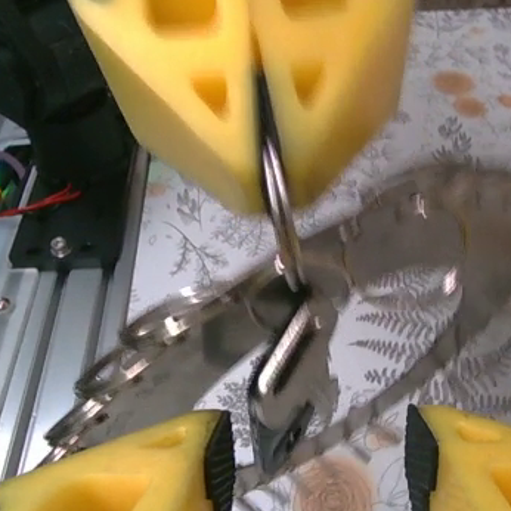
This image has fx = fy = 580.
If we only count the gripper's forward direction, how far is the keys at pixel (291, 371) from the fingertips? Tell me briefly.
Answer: Around 6 millimeters to go.
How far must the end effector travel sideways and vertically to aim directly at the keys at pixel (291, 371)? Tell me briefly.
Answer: Approximately 5 millimeters to the left and 8 millimeters up.
